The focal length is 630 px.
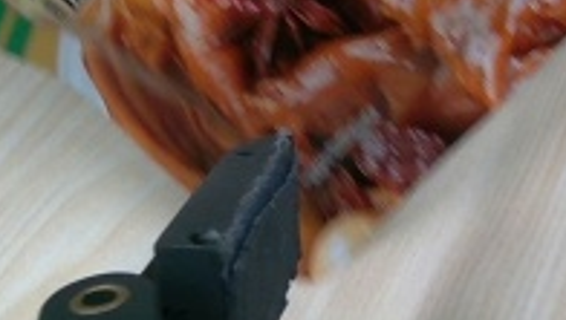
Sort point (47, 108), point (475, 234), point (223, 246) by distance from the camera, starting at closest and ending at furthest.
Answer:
point (223, 246) → point (475, 234) → point (47, 108)

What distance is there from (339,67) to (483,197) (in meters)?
0.061

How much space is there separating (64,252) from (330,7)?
0.100 metres

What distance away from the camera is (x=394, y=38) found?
0.432 ft

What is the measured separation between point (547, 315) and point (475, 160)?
4.8cm

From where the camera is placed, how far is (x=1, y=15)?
0.477ft

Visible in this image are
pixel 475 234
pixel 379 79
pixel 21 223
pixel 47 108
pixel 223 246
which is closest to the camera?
pixel 223 246

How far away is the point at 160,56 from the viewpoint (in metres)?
0.141

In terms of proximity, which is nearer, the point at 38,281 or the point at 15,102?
the point at 38,281

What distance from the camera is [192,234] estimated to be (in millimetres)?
73

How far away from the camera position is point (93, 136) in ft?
0.656

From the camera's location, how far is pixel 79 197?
0.190m

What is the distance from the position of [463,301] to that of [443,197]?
3.0cm

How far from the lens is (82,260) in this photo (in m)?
0.179

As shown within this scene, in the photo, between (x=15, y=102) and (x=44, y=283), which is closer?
(x=44, y=283)

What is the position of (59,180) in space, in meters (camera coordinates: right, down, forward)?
(-0.062, 0.006, 0.194)

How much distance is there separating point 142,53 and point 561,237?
0.113 metres

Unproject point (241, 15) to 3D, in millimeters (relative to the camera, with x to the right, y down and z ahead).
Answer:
(-8, -30, 136)

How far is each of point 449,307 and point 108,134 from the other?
11.2 cm

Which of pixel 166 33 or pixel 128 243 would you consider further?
pixel 128 243

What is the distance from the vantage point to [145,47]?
0.461 ft

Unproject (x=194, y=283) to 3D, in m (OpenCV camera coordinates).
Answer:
(-0.009, 0.013, 0.071)

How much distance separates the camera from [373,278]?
0.531 feet
